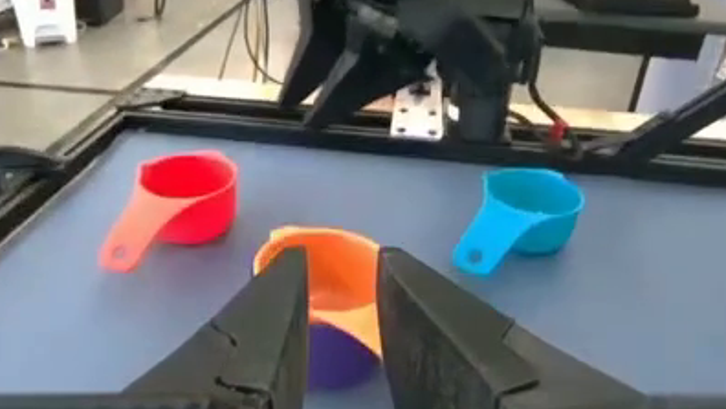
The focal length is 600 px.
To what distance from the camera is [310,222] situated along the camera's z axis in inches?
18.83

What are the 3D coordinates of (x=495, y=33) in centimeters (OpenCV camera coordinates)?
(11.1, -14.5, 51.1)

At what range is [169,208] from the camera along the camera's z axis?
0.402 metres

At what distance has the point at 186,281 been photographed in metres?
0.402

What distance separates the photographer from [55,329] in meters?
0.353

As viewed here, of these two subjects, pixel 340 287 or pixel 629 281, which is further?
pixel 629 281

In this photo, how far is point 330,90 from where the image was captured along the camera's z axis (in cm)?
34.9

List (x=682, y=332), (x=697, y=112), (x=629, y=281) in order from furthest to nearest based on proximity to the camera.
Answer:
1. (x=697, y=112)
2. (x=629, y=281)
3. (x=682, y=332)

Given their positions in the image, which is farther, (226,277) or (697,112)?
(697,112)

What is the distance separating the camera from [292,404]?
2.81 inches

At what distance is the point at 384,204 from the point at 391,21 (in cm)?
21.6

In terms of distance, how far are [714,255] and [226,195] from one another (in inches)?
14.47

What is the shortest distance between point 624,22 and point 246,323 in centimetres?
95.1

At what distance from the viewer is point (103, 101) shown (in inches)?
112.06

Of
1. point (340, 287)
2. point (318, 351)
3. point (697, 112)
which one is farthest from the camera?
point (697, 112)

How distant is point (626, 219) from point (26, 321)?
18.16 inches

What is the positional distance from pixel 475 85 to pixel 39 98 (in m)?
3.083

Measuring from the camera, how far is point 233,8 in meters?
4.478

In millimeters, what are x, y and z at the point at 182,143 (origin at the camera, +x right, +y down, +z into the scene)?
(-184, -61, 585)

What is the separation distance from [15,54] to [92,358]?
3.739 metres

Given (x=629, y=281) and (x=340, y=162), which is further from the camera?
(x=340, y=162)

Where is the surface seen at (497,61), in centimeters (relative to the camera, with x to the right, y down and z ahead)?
(6.9, -7.5, 31.9)

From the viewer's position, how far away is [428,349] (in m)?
0.078
